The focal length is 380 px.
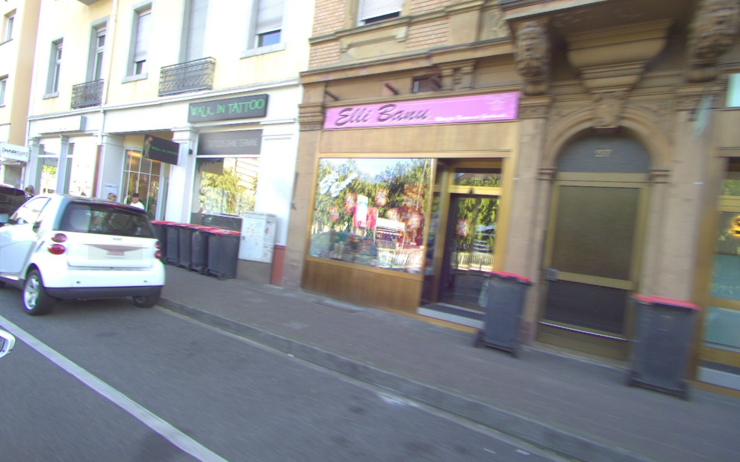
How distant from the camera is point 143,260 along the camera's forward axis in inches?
225

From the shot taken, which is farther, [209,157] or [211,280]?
[209,157]

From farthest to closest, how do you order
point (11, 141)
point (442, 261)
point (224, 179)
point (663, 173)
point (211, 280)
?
point (11, 141)
point (224, 179)
point (211, 280)
point (442, 261)
point (663, 173)

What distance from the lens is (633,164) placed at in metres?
5.43

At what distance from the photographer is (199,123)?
404 inches

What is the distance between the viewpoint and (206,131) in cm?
1045

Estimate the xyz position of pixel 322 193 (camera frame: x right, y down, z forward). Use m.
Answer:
(-1.02, -0.96, 7.91)

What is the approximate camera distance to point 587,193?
5.71m

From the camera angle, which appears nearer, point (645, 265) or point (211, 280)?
point (645, 265)

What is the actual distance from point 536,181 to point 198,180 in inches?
356

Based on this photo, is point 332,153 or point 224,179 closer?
point 332,153

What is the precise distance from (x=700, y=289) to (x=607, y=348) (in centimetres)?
137

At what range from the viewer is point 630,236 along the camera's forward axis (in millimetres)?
5403

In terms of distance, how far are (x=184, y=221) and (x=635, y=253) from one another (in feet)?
34.2

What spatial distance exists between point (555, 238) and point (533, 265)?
1.99 feet

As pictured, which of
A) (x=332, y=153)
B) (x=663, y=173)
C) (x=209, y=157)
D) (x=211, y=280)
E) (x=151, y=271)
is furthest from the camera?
(x=209, y=157)

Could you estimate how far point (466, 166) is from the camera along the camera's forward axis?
698 cm

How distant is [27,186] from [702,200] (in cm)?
2242

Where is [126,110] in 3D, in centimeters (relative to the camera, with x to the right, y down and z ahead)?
(-786, -405, 1221)

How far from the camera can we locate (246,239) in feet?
28.0

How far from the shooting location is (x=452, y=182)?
7.05m

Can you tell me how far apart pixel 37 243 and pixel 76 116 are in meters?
12.3

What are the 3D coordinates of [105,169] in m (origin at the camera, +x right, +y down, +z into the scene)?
(-9.12, -2.37, 13.05)
